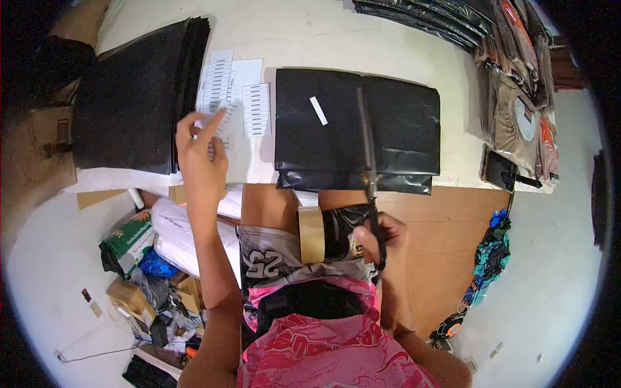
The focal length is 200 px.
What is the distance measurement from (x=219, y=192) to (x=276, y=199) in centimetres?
16.6

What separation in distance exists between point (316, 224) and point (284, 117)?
21.9cm

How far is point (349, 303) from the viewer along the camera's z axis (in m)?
0.410

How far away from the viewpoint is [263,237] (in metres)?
0.401

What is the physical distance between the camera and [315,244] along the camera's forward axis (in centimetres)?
39.2

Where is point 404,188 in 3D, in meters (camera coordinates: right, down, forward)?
(0.170, -0.021, 0.305)

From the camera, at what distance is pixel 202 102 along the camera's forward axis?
0.280 m

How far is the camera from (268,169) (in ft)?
1.030

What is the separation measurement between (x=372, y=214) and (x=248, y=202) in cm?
25.9

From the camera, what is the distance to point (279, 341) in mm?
232

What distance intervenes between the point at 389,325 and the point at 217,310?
335mm

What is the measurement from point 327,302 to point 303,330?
14.5 cm

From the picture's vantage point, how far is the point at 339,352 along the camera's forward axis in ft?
0.689

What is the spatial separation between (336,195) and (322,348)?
31.5 cm

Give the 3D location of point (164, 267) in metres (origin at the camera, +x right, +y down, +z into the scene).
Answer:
(-1.041, 0.503, 1.164)

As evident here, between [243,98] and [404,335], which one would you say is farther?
[404,335]

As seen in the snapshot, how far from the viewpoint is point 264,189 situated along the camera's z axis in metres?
0.400

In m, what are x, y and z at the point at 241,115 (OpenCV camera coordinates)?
(-0.100, -0.138, 0.288)

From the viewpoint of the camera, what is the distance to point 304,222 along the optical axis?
39.9cm
